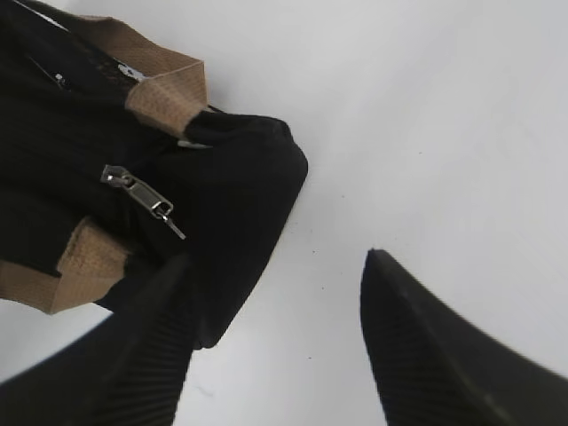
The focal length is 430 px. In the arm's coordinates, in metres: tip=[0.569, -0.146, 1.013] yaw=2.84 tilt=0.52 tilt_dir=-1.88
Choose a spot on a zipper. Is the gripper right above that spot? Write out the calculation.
Zipper: at (143, 198)
Going straight down, the gripper lands at: (274, 254)
Gap right in the picture: about -0.053 m
Gap up in the picture: about 0.030 m
Picture right, in the arm's axes = (cos(yaw), sin(yaw)) = (cos(2.84), sin(2.84)) = (-0.955, 0.297)
Picture up, in the arm's axes = (-sin(yaw), cos(yaw)) = (-0.297, -0.955)
Move = gap right * picture right + gap up * picture up = -0.053 * (-0.955, 0.297) + 0.030 * (-0.297, -0.955) = (0.042, -0.044) m
New position = tip + move = (0.569, -0.146) + (0.042, -0.044) = (0.611, -0.190) m
Length of the move = sqrt(0.042^2 + (-0.044)^2) = 0.061 m
Lined up (within 0.02 m)? 0.061 >= 0.02, so no
